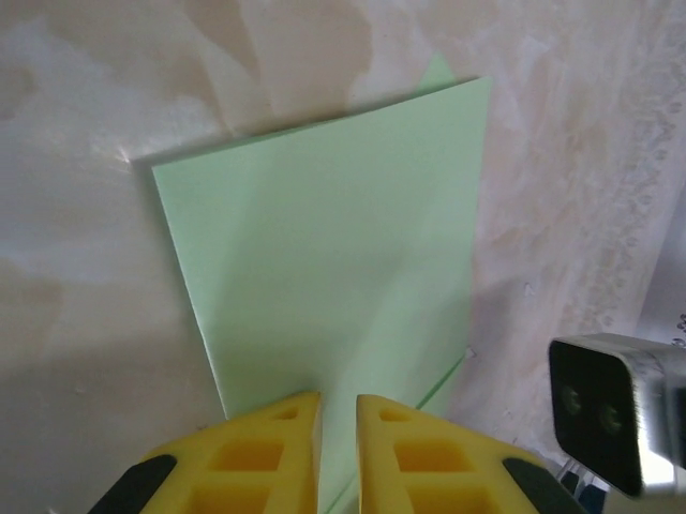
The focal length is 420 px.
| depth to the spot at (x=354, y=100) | 9 cm |
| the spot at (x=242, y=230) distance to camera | 7 cm |
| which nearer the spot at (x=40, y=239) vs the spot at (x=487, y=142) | the spot at (x=40, y=239) |
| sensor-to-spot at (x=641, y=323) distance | 58 cm |
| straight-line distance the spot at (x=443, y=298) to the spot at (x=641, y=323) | 60 cm |
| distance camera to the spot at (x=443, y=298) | 13 cm |
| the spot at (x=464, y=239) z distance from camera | 13 cm |
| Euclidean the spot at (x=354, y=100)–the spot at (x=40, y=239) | 6 cm |
